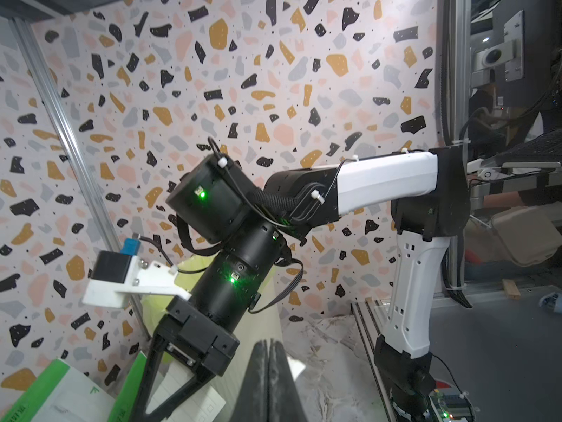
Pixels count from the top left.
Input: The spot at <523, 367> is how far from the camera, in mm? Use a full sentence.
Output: The spot at <523, 367> lies at roughly 495 mm from the camera.
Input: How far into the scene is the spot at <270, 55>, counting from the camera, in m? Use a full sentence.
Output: Measured from the camera, the spot at <270, 55> is 0.634 m away.
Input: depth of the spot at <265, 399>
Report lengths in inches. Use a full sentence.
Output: The spot at <265, 399> has a depth from the camera of 2.6 in.
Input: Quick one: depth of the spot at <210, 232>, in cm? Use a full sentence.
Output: The range from the camera to the spot at <210, 232> is 21.9 cm.
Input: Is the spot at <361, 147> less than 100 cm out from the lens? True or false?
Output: true
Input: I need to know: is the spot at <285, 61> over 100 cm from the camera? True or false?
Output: false
